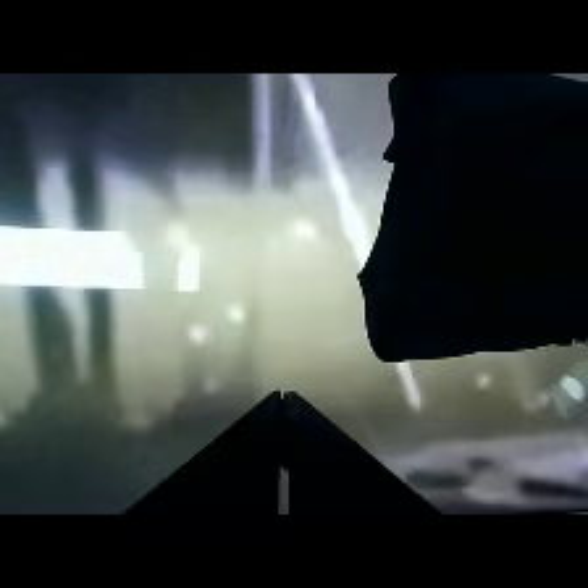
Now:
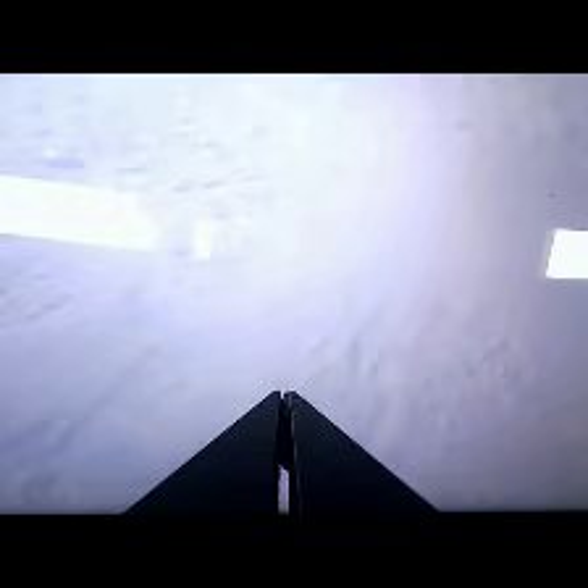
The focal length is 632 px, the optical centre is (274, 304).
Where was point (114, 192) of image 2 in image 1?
[53, 230]
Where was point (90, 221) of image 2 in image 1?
[32, 260]
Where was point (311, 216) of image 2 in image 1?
[251, 238]
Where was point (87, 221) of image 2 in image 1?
[30, 261]
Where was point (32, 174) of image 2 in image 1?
out of view
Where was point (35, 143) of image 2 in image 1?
out of view
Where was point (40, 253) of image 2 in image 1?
out of view
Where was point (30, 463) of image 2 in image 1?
out of view
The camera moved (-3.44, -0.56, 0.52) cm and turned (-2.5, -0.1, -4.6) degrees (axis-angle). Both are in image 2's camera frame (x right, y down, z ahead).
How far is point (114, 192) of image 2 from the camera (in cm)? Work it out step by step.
Match in image 1: (53, 230)
Lens distortion: small
Corrected for the turn = (53, 230) rotated by (2.5, 0.1, 4.6) degrees = (61, 184)
Parallax in x = 61 − 114 = -53 px
Pixels from centre = 61 − 274 = -213 px
Depth = (focal length × move right − pixels from centre × move ahead) / parallax = (632 × (-3.44) − (-213) × 0.52) / (-53) = (-2174.08 − (-110.76)) / (-53) = -2063.32 / (-53) = 38.9 cm
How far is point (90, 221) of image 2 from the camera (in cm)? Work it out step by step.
Match in image 1: (32, 260)
Lens distortion: small
Corrected for the turn = (32, 260) rotated by (2.5, 0.1, 4.6) degrees = (38, 213)
Parallax in x = 38 − 90 = -52 px
Pixels from centre = 38 − 274 = -236 px
Depth = (focal length × move right − pixels from centre × move ahead) / parallax = (632 × (-3.44) − (-236) × 0.52) / (-52) = (-2174.08 − (-122.72)) / (-52) = -2051.36 / (-52) = 39.4 cm
